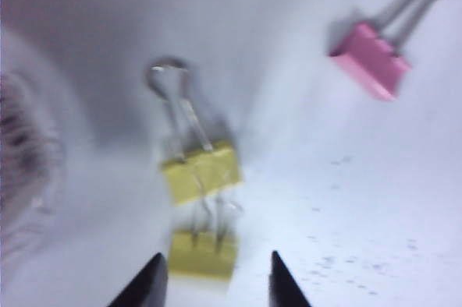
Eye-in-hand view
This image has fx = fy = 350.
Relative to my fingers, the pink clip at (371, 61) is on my right.
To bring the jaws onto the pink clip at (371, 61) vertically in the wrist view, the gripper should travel 0.035 metres up.
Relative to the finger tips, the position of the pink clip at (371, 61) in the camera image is higher.
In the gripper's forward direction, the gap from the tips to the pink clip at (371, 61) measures 0.053 metres.
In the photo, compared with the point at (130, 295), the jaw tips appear higher.
